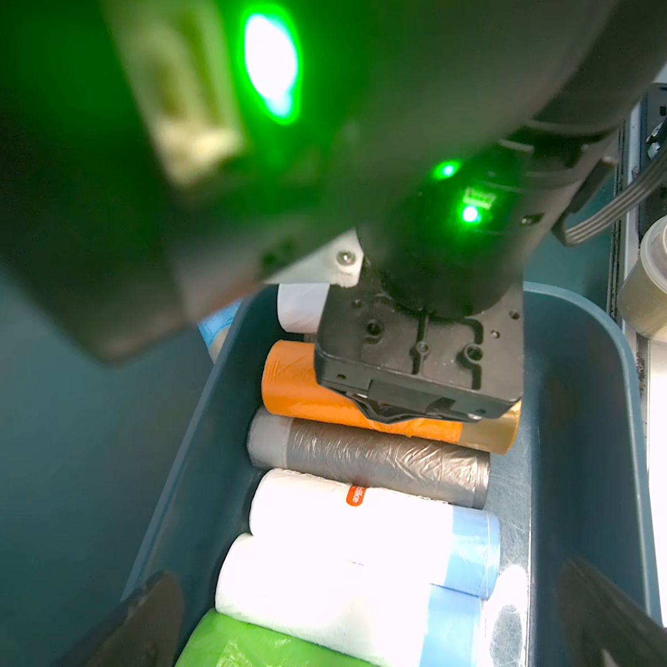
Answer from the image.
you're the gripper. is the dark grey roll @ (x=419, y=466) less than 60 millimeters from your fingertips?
no
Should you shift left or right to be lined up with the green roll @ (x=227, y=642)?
Looks like left.
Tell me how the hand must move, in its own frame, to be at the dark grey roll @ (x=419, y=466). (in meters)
The gripper should go 0.04 meters to the right, 0.07 meters down and 0.11 meters forward.
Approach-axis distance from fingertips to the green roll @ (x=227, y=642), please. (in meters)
0.05 meters more.
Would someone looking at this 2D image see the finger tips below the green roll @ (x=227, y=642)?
No.
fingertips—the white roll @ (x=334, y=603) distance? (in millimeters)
Something like 129 millimeters.
